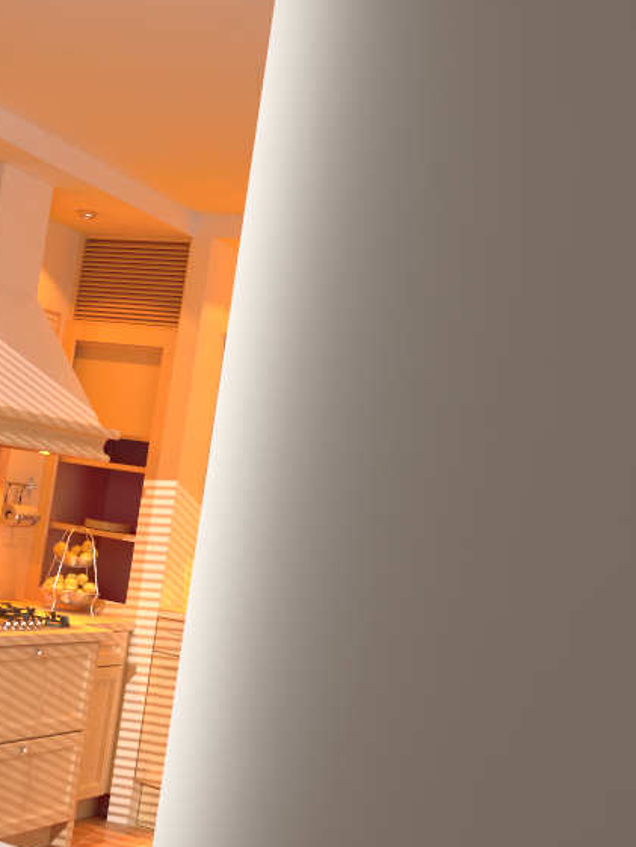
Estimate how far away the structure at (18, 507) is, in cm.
595.9
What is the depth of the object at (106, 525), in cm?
618.8
